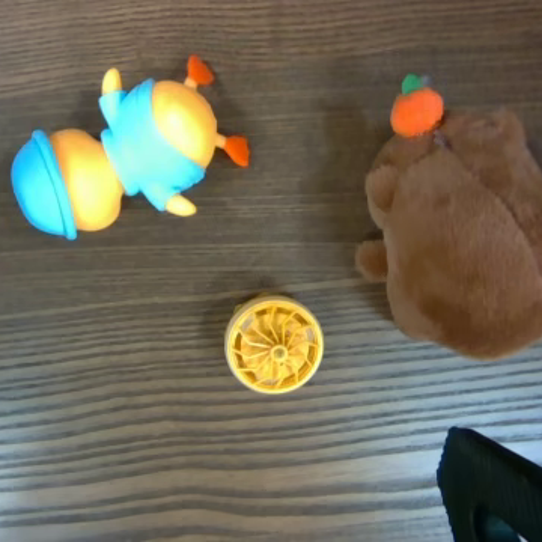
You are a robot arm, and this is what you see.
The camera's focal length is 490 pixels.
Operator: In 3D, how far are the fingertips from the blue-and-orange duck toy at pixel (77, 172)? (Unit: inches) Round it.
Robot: 6 inches from the fingertips.
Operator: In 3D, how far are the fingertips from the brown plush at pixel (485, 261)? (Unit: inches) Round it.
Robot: 6 inches from the fingertips.
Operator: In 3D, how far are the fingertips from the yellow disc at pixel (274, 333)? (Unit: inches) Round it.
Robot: 6 inches from the fingertips.
